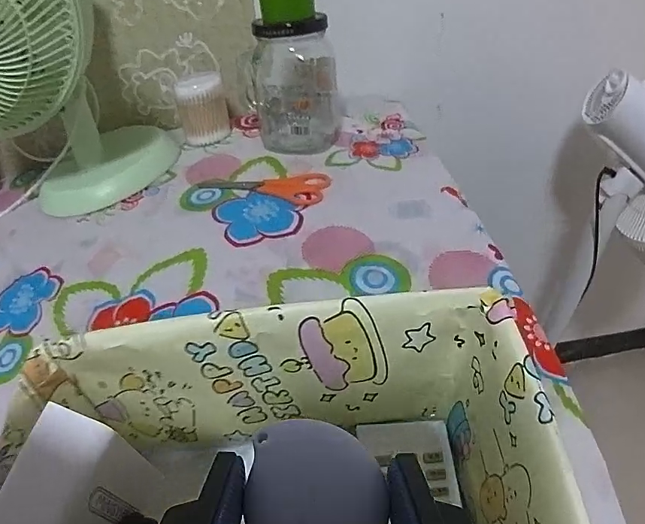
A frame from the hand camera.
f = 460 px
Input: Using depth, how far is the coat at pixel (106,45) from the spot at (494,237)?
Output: not in this picture
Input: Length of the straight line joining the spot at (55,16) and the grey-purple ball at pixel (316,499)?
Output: approximately 36.9cm
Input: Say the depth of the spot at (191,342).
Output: approximately 16.8cm
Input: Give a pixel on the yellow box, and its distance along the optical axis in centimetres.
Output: (380,362), 18.3cm
